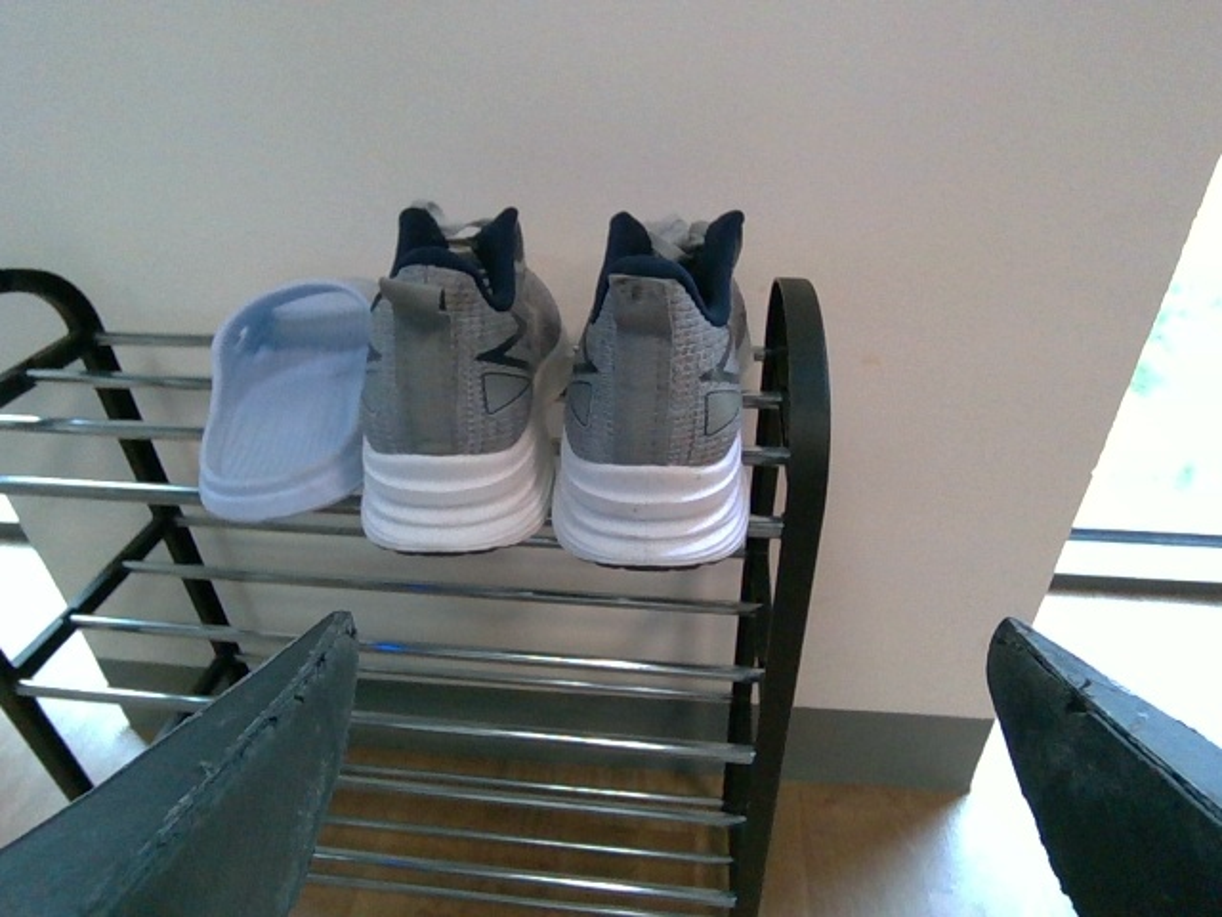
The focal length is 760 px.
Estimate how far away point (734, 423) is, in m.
0.308
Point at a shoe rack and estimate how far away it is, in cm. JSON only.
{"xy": [596, 820], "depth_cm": 77.5}
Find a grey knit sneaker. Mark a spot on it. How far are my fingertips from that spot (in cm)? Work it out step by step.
Where the fingertips would meet: pixel (671, 638), depth ≈ 10.0 cm
Grey knit sneaker: pixel (652, 495), depth ≈ 30.3 cm
Forward = object depth - fingertip depth = 30.3 - 10.0 = 20.3 cm
Right of the fingertips ≈ 0.8 cm
Down from the fingertips ≈ -1.1 cm
Straight-line distance = √(forward² + right² + down²) = √(20.3² + 0.8² + (-1.1)²) = 20.3 cm
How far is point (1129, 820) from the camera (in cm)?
7.5
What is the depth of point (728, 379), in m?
0.298
